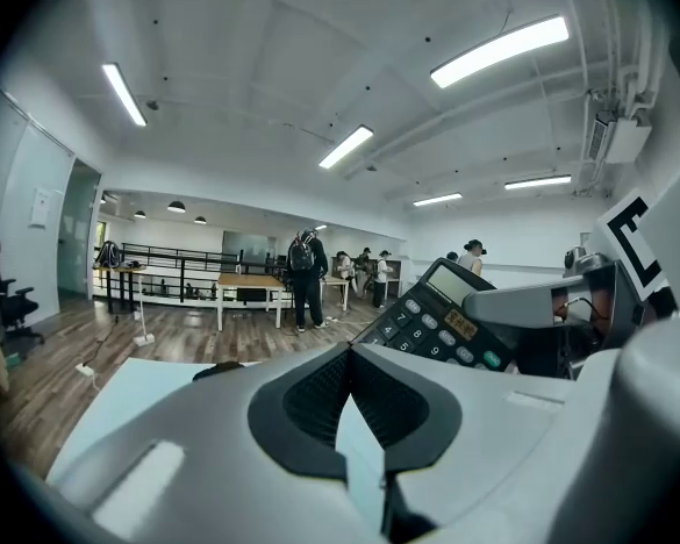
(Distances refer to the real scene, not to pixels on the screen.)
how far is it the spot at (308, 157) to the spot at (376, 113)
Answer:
The distance from the spot at (308, 157) to the spot at (376, 113) is 6.4 feet.
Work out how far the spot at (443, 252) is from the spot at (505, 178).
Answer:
Between the spot at (443, 252) and the spot at (505, 178), the distance is 8.2 feet.
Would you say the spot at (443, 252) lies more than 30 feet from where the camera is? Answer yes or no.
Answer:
No.
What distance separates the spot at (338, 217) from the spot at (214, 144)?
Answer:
The spot at (338, 217) and the spot at (214, 144) sit about 10.6 feet from each other.
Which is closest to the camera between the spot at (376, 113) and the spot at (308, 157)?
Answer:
Comparing how far the spot at (376, 113) and the spot at (308, 157) are from the camera, the nearer is the spot at (376, 113).
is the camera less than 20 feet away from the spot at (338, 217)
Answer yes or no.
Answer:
Yes.
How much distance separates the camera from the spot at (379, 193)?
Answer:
The estimated depth of the spot at (379, 193) from the camera is 15.5 feet.
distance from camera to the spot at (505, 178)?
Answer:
From the lens, the spot at (505, 178) is about 8.2 feet away.
